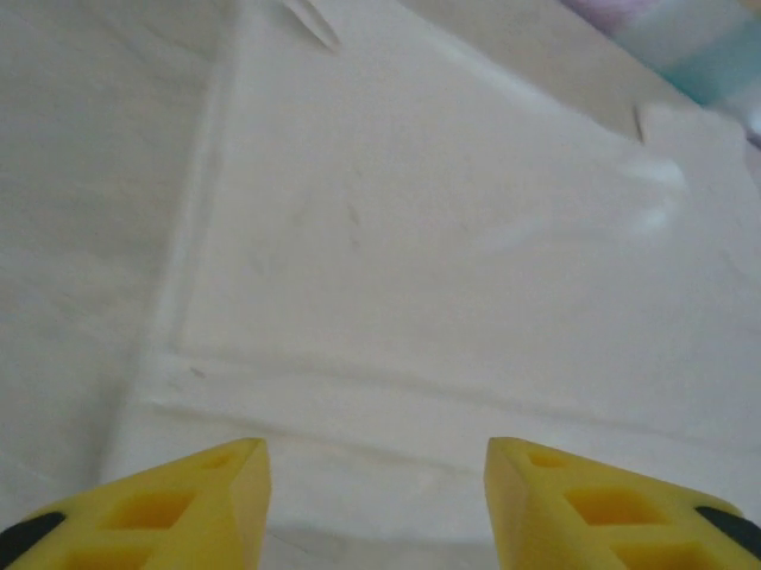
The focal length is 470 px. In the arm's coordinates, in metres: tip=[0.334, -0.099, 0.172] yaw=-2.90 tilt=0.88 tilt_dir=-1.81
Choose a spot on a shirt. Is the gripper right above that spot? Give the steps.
Shirt: at (452, 238)
Going straight down, the gripper lands at: (221, 444)
Error right in the image ≈ 0.139 m
Error up in the image ≈ 0.130 m
Image right, in the arm's axes = (cos(yaw), sin(yaw)) = (cos(-2.90), sin(-2.90)) = (-0.971, -0.239)
Image up, in the arm's axes = (-sin(yaw), cos(yaw)) = (0.239, -0.971)
Move = error right · image right + error up · image up = 0.139 · (-0.971, -0.239) + 0.130 · (0.239, -0.971) = (-0.104, -0.159) m
Target = tip + move = (0.334, -0.099) + (-0.104, -0.159) = (0.230, -0.258) m
Distance to move = √((-0.104)² + (-0.159)²) = 0.190 m
Lined up (within 0.02 m)? 0.190 ≥ 0.02, so no
